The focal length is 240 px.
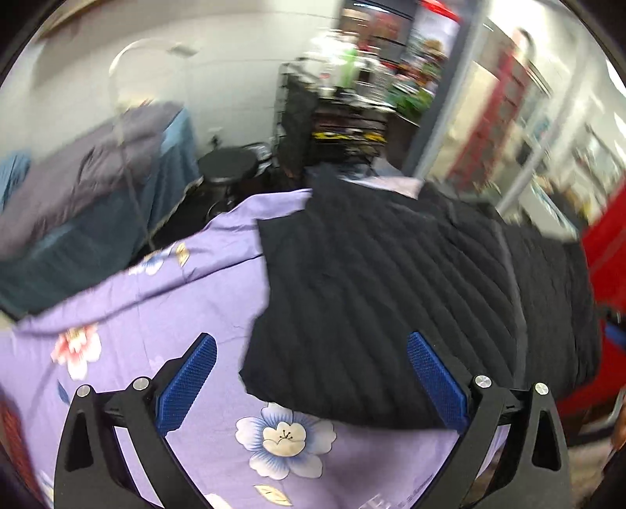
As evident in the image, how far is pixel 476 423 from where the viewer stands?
47mm

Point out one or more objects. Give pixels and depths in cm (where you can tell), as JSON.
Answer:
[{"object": "black stool", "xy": [229, 166], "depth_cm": 100.2}, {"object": "grey-blue covered bed", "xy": [78, 196]}, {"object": "large black quilted jacket", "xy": [411, 282], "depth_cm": 20.8}, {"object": "purple flowered sheet", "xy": [157, 313], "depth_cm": 37.0}]

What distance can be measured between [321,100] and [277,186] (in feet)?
2.077

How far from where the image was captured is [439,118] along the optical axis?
4.360ft

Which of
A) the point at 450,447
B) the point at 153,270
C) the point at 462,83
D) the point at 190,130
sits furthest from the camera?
the point at 462,83

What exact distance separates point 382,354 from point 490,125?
2.327 m

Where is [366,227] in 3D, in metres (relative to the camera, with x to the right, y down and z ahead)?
(0.055, -0.037, 0.238)

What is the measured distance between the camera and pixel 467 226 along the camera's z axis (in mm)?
241

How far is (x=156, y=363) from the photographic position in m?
0.319

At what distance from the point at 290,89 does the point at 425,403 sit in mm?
1183

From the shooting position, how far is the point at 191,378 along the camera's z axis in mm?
86

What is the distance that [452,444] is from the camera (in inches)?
10.57

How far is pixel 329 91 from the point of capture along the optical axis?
0.697 m

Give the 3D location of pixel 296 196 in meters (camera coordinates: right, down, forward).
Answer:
(-0.032, -0.134, 0.472)

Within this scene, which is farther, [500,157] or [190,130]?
[500,157]

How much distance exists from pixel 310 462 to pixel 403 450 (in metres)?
0.150

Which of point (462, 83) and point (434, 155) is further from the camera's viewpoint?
point (434, 155)

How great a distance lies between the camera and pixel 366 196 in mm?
261
